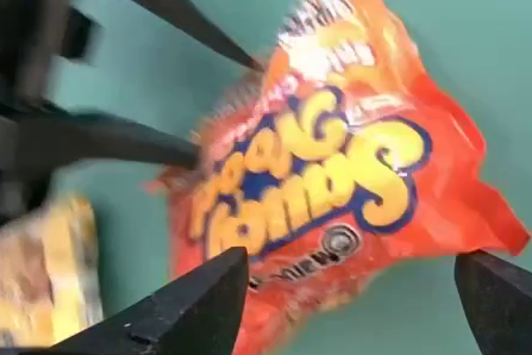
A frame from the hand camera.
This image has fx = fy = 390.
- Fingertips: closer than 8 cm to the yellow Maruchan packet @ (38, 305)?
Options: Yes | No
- No
